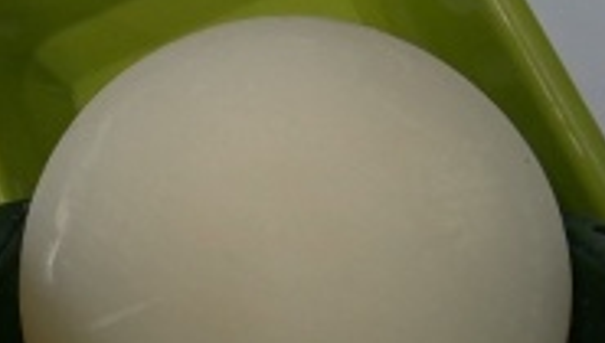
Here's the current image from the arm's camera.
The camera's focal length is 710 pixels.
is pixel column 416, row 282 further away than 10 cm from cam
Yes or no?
no
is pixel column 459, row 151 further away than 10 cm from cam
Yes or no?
no
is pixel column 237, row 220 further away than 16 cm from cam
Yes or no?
no
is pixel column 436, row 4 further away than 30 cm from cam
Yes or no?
no
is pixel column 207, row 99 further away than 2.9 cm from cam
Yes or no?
yes
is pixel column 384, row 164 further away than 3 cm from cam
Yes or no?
yes
